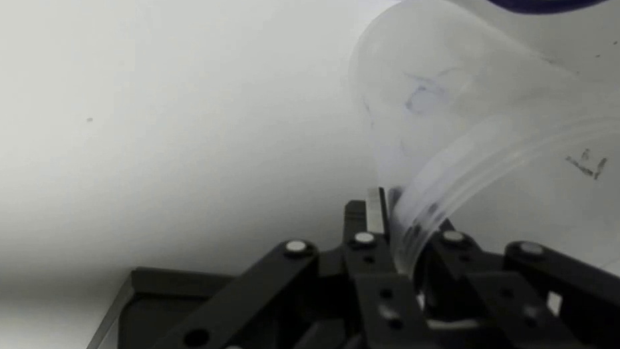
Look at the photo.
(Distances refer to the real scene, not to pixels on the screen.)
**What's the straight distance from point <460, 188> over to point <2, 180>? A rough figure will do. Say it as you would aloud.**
Ten inches.

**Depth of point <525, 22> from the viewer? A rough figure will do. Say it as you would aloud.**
Ten inches.

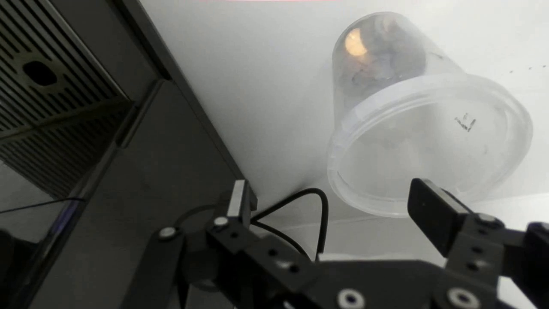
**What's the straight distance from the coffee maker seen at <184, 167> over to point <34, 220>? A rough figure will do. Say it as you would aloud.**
Four inches.

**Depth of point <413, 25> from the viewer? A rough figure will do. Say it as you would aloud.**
Nine inches.

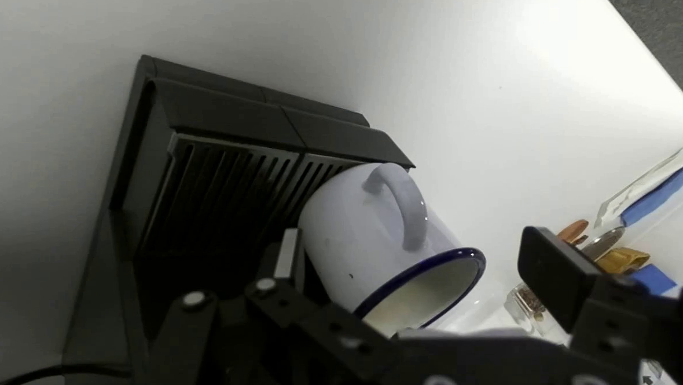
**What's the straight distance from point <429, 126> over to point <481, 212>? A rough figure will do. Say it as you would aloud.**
Nine inches.

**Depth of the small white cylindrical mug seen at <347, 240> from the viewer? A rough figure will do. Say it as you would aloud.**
Eight inches.

